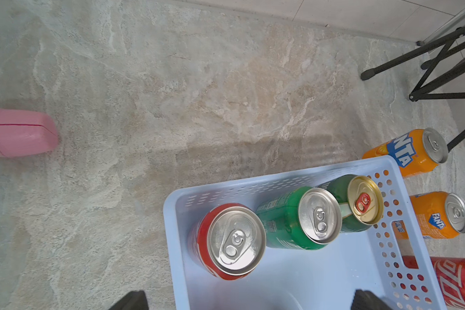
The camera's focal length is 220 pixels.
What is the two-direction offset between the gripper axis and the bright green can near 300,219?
You'd move 4.9 centimetres to the right and 4.8 centimetres down.
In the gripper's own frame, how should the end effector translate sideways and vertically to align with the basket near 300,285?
In the gripper's frame, pointing the fingers straight at the basket near 300,285 calls for a shift of 7.1 centimetres to the right and 18.9 centimetres down.
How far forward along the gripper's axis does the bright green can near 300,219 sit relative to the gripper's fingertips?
11.1 centimetres.
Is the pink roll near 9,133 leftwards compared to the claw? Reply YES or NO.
YES.
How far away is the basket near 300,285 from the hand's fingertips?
It's 25.2 centimetres.
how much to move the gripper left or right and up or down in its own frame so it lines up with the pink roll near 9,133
To line the gripper up with the pink roll near 9,133 in its own frame, it should move 22.8 centimetres to the left and 2.4 centimetres up.
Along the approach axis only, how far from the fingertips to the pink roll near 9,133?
About 14.0 centimetres, forward only.
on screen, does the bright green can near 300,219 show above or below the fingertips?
The bright green can near 300,219 appears above the fingertips in the picture.
